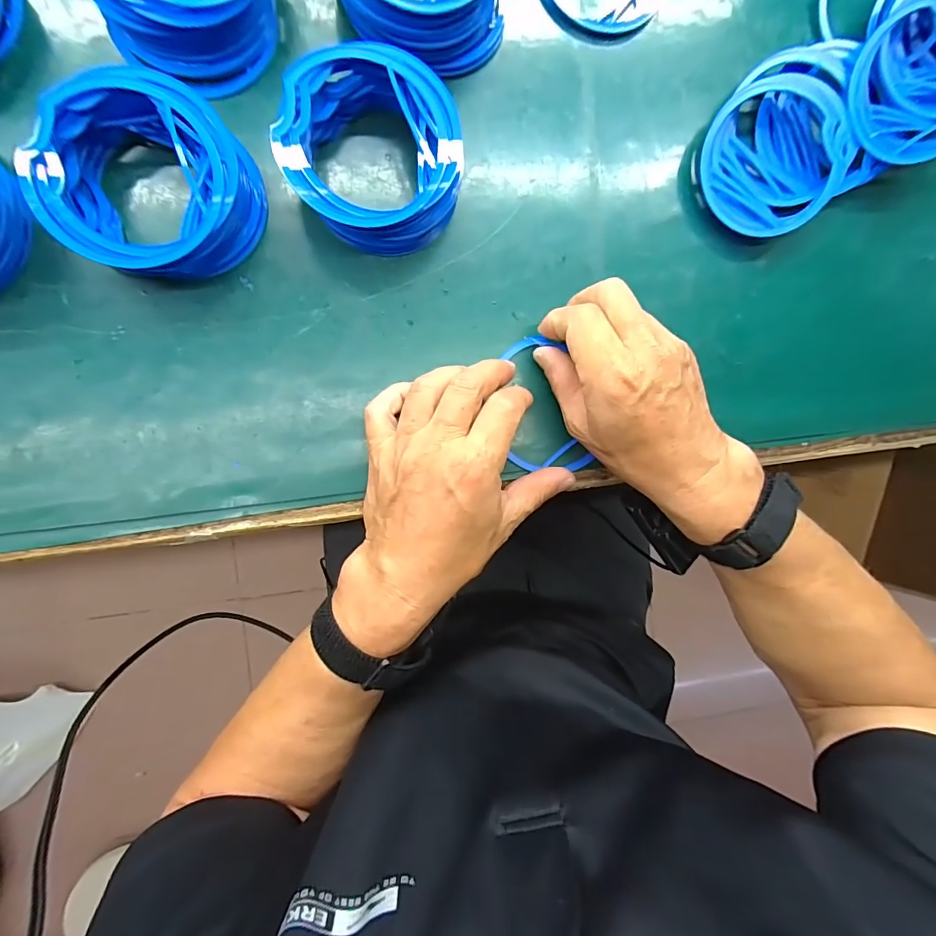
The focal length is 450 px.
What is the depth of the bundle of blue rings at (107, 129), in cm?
25.0
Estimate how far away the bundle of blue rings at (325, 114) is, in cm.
26.7
